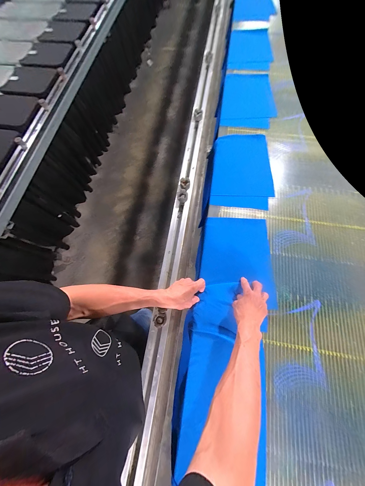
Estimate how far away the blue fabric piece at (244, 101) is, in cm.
74.5
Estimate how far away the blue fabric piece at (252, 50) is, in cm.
83.2
